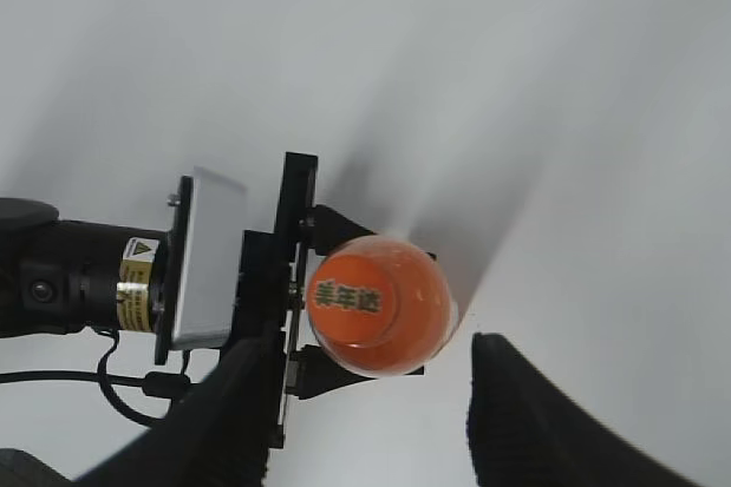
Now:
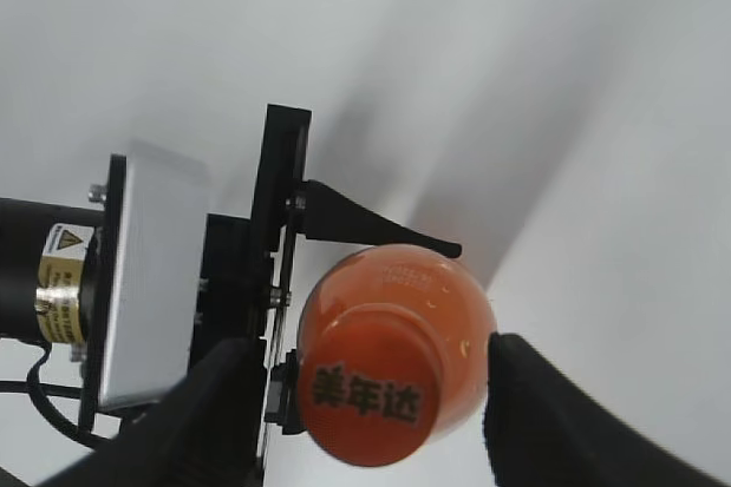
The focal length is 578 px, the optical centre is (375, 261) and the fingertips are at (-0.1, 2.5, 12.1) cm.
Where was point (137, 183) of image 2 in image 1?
[200, 191]
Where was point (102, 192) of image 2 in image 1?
[176, 199]
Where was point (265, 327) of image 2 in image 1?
[284, 321]
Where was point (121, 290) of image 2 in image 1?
[188, 259]
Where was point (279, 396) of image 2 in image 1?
[295, 373]
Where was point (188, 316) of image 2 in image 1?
[230, 297]
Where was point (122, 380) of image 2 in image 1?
[189, 322]
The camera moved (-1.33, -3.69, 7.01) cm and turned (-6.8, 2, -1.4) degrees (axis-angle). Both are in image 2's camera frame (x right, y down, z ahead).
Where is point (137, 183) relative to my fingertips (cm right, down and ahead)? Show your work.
Same point in image 1: (200, 191)
Lens distortion: small
Without the rotation = (200, 191) rotated by (6.8, -2, 1.4) degrees = (176, 114)
Shift in y = 114 - 183 = -69 px
Pixels from centre = 114 - 261 = -147 px
Depth = (focal length · move down - pixels from centre · move ahead) / shift = (578 · (-3.69) - (-147) · 7.01) / (-69) = (-2132.82 - (-1030.47)) / (-69) = -1102.35 / (-69) = 16.0 cm
Right of the camera = (x - centre x) · depth / focal length = (137 - 375) · 16.0 / 578 = -6.6 cm
Down from the camera = (y - centre y) · depth / focal length = (183 - 261) · 16.0 / 578 = -2.2 cm
Offset = (right, down, depth) - fingertips = (-6.6, -2.2, 16.0) - (-0.1, 2.5, 12.1) = (-6.5, -4.7, 3.9) cm
Between the fingers? no
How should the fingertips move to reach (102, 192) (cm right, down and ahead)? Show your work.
Same point in image 1: (176, 199)
Lens distortion: small
Without the rotation = (176, 199) rotated by (6.8, -2, 1.4) degrees = (151, 122)
Shift in y = 122 - 192 = -70 px
Pixels from centre = 122 - 261 = -139 px
Depth = (focal length · move down - pixels from centre · move ahead) / shift = (578 · (-3.69) - (-139) · 7.01) / (-70) = (-2132.82 - (-974.39)) / (-70) = -1158.43 / (-70) = 16.5 cm
Right of the camera = (x - centre x) · depth / focal length = (102 - 375) · 16.5 / 578 = -7.8 cm
Down from the camera = (y - centre y) · depth / focal length = (192 - 261) · 16.5 / 578 = -2.0 cm
Offset = (right, down, depth) - fingertips = (-7.8, -2.0, 16.5) - (-0.1, 2.5, 12.1) = (-7.7, -4.5, 4.4) cm
Between the fingers? no
